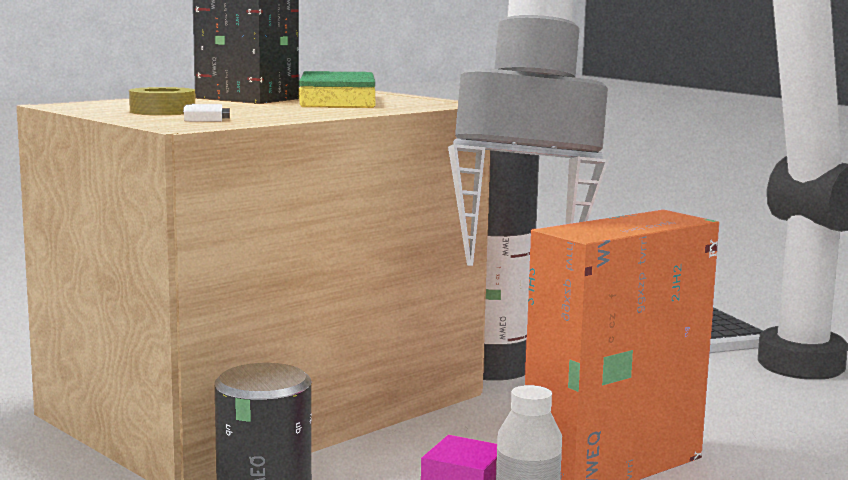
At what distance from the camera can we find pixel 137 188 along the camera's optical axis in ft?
3.010

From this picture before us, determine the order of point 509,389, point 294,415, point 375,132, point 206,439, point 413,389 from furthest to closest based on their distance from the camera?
point 509,389, point 413,389, point 375,132, point 206,439, point 294,415

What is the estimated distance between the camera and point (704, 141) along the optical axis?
3.111 m

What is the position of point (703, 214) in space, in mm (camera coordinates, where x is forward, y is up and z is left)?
(2132, 46, -509)

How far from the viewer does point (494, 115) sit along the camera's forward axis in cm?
96.9

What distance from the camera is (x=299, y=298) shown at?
99.5 centimetres

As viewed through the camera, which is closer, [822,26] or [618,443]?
[618,443]

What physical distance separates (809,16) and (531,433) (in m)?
0.551

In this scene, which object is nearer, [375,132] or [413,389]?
[375,132]

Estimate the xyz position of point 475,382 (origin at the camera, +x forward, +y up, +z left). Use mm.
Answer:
(1177, -143, -52)

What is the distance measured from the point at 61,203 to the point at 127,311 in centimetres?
12.7

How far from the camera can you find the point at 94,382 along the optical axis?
1.015 m

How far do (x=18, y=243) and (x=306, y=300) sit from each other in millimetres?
960

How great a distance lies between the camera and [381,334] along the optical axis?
3.515ft

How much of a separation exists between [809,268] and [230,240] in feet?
2.110

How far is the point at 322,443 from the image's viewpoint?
1.043 m

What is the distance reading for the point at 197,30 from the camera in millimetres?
1120

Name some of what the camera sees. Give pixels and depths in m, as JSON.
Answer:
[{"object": "box", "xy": [623, 339], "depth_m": 0.944}, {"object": "bottle", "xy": [529, 438], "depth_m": 0.863}]
